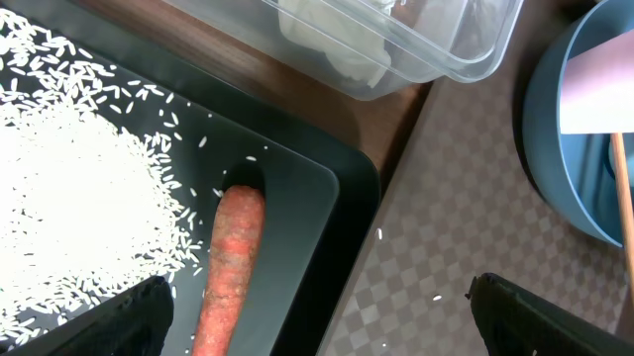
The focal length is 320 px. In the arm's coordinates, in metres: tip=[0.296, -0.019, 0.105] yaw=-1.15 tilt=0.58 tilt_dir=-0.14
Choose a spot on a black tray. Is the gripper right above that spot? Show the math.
Black tray: at (320, 174)
Spot straight below the gripper: (264, 242)
Error right in the image: about 0.039 m
Error up in the image: about 0.039 m
Image right, in the arm's axes = (cos(yaw), sin(yaw)) = (cos(-1.15), sin(-1.15)) = (0.408, -0.913)
Image up, in the arm's axes = (-sin(yaw), cos(yaw)) = (0.913, 0.408)
Move = error right * image right + error up * image up = 0.039 * (0.408, -0.913) + 0.039 * (0.913, 0.408) = (0.052, -0.020) m
Goal = tip + move = (0.296, -0.019) + (0.052, -0.020) = (0.348, -0.039) m
Length of the move = sqrt(0.052^2 + (-0.020)^2) = 0.056 m
Lined up (within 0.02 m)? 0.056 >= 0.02, so no
